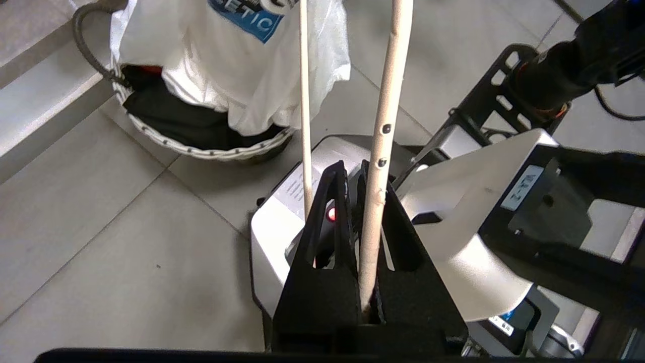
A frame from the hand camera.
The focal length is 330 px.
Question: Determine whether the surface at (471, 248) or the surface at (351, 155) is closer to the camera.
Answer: The surface at (471, 248)

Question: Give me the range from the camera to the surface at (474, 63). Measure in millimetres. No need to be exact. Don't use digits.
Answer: One thousand one hundred twenty-two millimetres

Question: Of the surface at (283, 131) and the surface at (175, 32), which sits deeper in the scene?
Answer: The surface at (283, 131)

